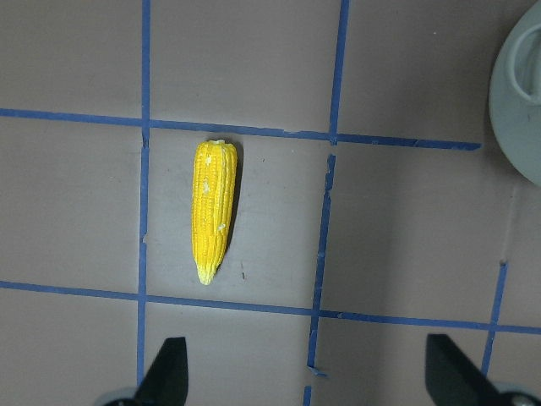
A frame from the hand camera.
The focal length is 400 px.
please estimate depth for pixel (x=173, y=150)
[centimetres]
49.5
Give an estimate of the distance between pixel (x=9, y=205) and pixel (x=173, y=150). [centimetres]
23.2
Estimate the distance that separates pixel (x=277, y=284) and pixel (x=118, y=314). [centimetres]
22.3
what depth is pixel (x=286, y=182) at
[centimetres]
49.8
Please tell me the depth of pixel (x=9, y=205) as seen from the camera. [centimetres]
51.5
